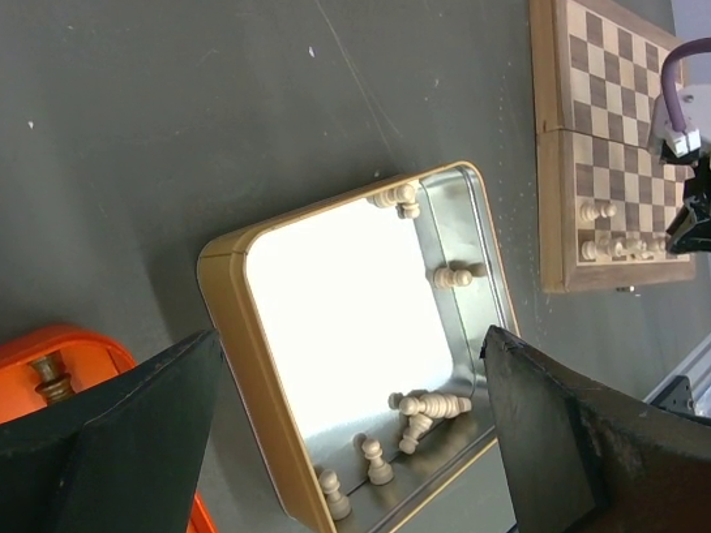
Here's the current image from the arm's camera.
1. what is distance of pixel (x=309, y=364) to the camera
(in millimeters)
It's about 311 mm away.
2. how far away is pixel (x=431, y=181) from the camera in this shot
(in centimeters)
Close to 35.3 cm.
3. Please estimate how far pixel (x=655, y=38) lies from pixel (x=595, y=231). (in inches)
Straight line: 10.3 in.
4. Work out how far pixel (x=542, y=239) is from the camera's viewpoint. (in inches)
The camera is 18.3 in from pixel (x=542, y=239).
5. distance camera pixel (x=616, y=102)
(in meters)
0.510 m.
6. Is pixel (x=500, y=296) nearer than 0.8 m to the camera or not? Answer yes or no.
yes
